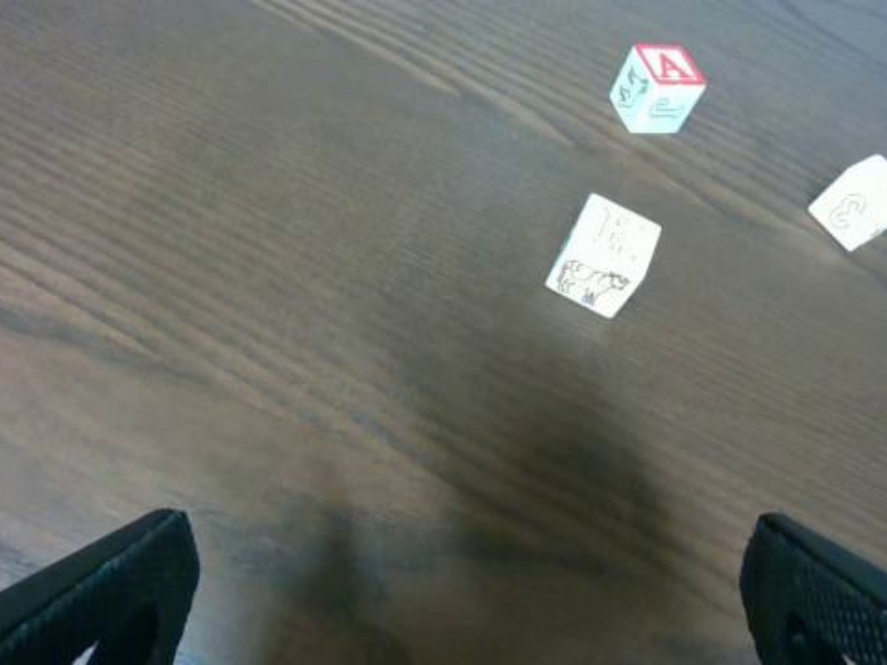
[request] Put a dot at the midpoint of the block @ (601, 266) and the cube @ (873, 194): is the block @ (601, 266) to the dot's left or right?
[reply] left
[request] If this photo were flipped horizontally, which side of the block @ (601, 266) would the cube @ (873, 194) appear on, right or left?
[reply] left
